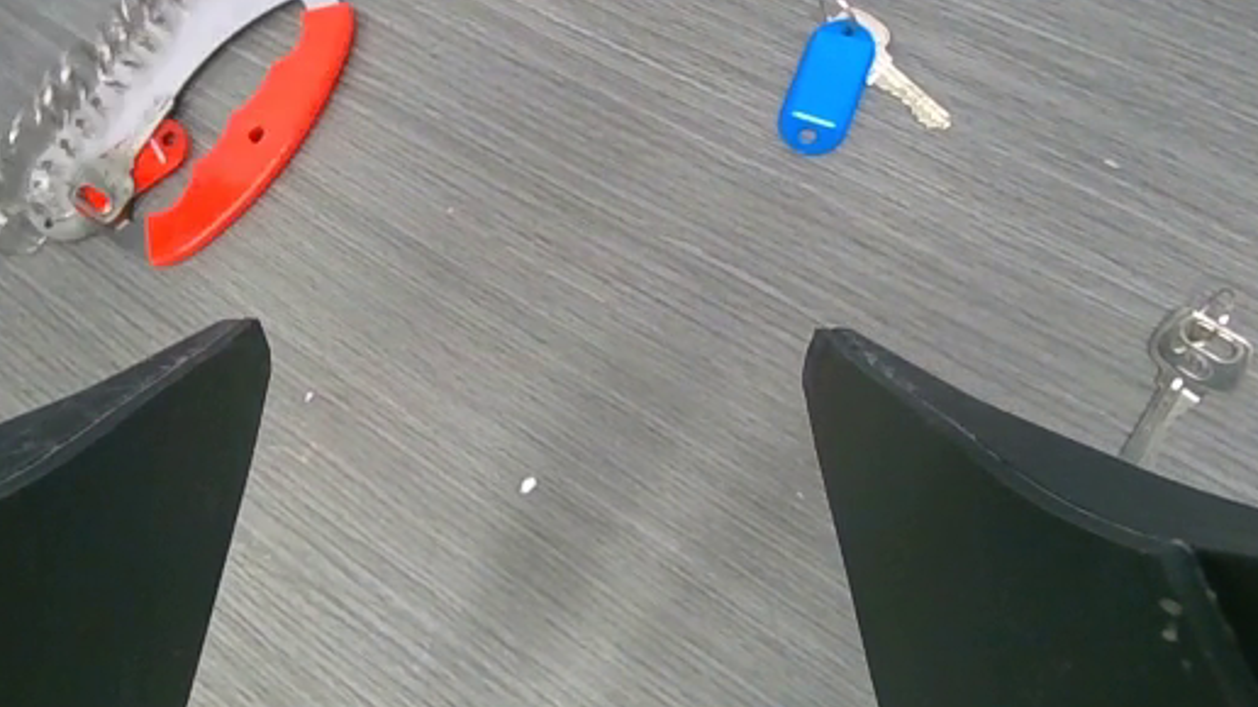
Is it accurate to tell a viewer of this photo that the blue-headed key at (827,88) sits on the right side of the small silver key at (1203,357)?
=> No
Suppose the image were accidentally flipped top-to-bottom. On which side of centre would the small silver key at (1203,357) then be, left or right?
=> Right
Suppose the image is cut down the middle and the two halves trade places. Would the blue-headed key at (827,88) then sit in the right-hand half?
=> No
